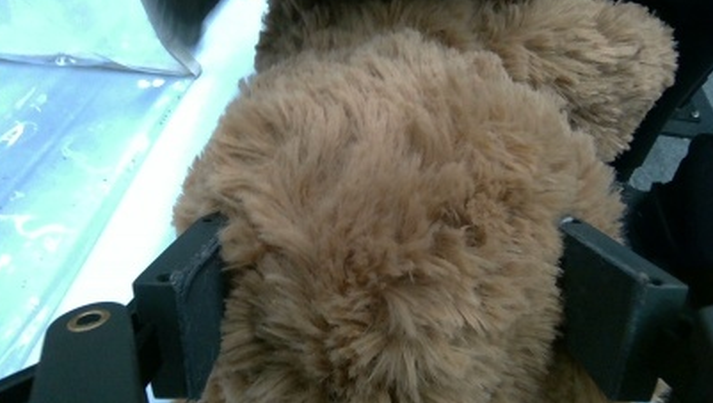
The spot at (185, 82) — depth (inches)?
Roughly 10.7 inches.
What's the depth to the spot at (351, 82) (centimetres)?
Roughly 9.0 centimetres.
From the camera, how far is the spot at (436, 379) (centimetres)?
Roughly 7.1 centimetres.
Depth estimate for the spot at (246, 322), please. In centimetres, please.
Roughly 8.0 centimetres.
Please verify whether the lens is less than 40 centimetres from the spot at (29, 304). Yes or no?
Yes.
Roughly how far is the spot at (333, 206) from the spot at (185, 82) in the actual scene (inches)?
Roughly 9.5 inches.
